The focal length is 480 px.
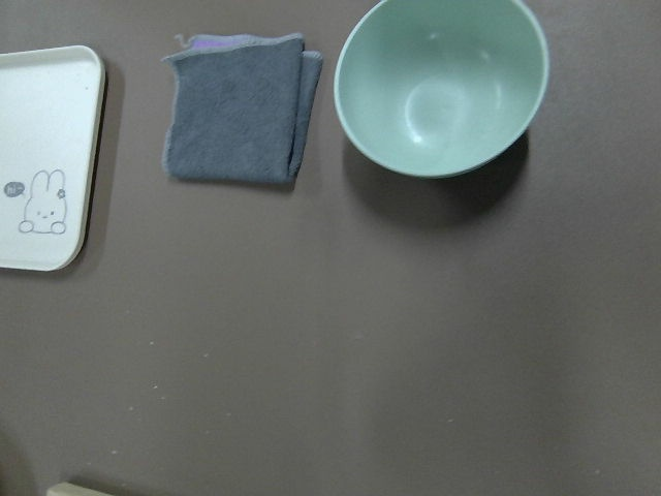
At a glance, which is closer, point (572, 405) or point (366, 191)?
point (572, 405)

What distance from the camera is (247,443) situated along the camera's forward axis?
37.0 centimetres

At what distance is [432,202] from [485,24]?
12.5 centimetres

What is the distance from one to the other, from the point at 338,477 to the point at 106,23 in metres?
0.467

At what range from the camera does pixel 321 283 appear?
0.368 metres

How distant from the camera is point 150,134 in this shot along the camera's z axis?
43.8 cm

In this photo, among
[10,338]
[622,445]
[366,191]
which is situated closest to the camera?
[622,445]

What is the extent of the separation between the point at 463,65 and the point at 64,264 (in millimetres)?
382

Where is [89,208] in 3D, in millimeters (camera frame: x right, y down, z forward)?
(-228, -36, 449)

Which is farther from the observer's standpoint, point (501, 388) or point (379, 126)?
point (379, 126)

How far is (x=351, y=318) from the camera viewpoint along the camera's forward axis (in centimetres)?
35.7

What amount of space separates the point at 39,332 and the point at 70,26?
308 mm

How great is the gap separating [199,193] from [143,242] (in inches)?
2.72

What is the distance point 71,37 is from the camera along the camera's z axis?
0.484 meters

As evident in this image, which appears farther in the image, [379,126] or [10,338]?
[10,338]

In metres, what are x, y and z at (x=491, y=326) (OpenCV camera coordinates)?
(0.109, 0.054, 0.326)

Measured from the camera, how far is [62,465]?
1.382ft

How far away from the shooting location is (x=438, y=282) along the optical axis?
341 mm

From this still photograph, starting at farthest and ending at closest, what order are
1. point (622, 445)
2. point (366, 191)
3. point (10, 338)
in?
point (10, 338), point (366, 191), point (622, 445)

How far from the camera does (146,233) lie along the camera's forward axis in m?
0.425

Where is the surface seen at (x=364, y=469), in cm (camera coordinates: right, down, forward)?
(2.3, 15.9, 34.0)

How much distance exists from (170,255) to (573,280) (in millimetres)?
315

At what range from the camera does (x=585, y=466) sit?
0.298m
